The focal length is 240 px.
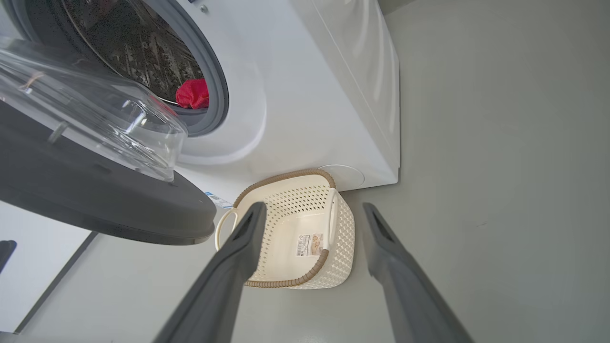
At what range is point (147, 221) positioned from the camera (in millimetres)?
221

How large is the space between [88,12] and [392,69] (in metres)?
0.71

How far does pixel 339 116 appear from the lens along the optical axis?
36.2 cm

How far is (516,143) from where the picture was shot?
1.417ft

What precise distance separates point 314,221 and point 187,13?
0.48 metres

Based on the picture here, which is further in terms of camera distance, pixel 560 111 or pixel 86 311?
pixel 86 311

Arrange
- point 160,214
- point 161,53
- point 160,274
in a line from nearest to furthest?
point 160,214 < point 161,53 < point 160,274

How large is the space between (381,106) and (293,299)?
18.43 inches

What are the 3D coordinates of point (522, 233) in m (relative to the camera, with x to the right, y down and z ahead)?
(0.348, 0.065, 0.365)

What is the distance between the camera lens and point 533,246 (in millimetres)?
349

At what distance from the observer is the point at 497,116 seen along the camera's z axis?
478 millimetres

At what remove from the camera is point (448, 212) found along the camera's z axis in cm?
44.7

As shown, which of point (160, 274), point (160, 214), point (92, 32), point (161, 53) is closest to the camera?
point (160, 214)

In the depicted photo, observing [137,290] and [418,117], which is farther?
[137,290]

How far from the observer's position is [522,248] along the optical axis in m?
0.36

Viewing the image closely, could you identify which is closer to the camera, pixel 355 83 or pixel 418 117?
pixel 355 83

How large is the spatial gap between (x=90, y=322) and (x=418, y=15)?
184.9cm

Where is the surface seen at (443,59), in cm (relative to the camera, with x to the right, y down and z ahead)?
(38.4, -37.3, 63.9)

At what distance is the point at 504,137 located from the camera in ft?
1.48

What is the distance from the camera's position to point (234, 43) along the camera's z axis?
30.3 centimetres

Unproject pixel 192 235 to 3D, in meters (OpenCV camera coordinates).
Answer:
(-0.133, 0.050, 0.273)

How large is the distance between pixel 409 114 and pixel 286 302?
57.1 cm

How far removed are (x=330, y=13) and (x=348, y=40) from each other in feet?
0.20
